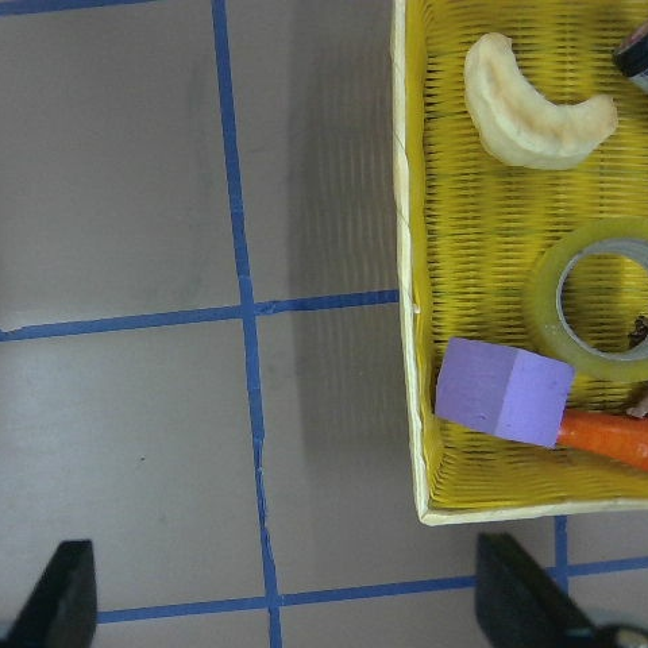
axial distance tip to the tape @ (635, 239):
27 cm
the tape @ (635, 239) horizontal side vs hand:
Right
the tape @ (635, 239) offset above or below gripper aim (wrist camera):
Up 9 cm
